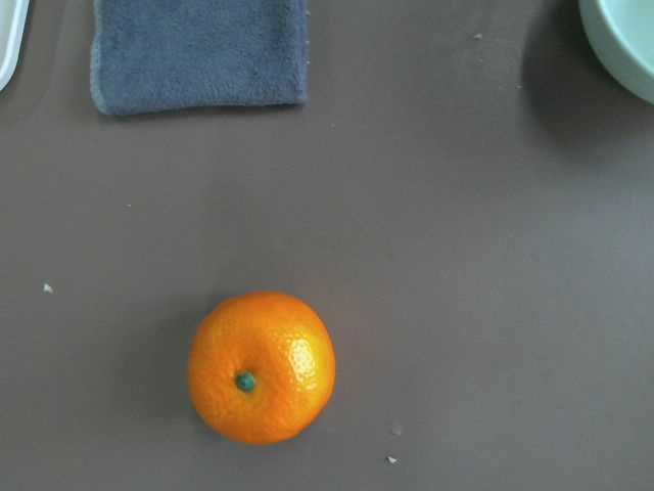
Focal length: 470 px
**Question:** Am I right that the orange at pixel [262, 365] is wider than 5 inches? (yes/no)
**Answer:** no

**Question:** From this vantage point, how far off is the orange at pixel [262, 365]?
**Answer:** 8.4 inches

